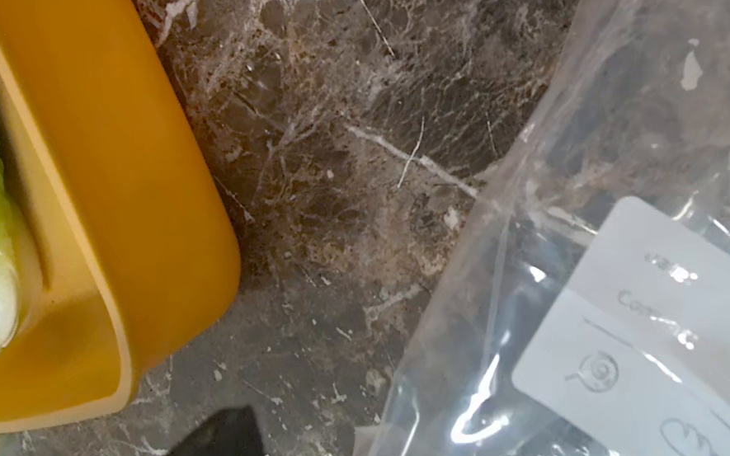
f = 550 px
How far back from the lens is point (309,53)?
A. 13 cm B. 25 cm
B.
Estimate the real-world distance between point (686,7) and point (2,341).
A. 93 cm B. 52 cm
B.
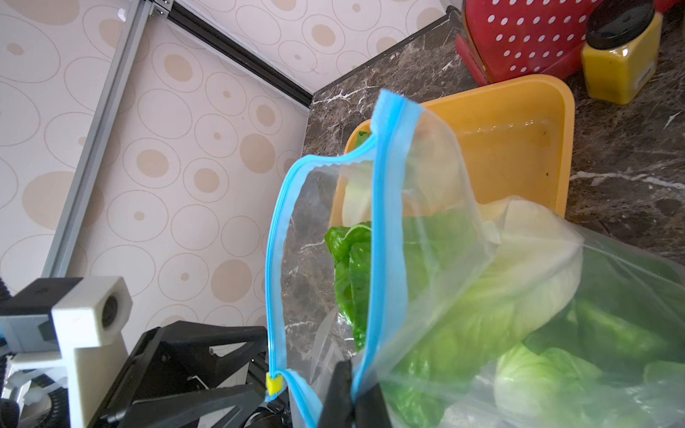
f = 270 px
How far back from the lens is point (172,297)?
A. 36 cm B. 63 cm
B.
Estimate the real-world distance between point (341,416) and point (483,75).
A. 83 cm B. 43 cm
B.
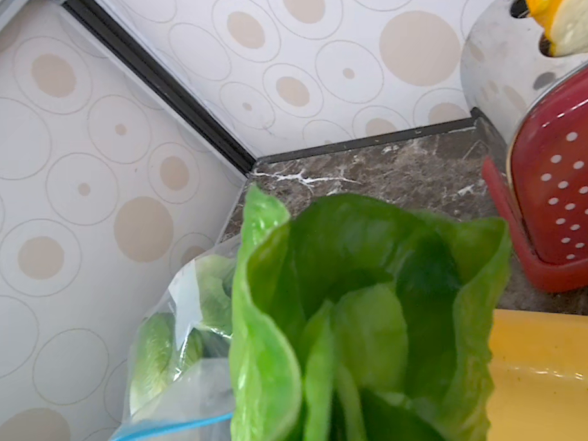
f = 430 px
How far back from the lens is point (93,416)?
A. 70 cm B. 32 cm
A.
Estimate the real-world distance between point (365,125) and point (109,114).
A. 22 cm B. 41 cm C. 77 cm
B.
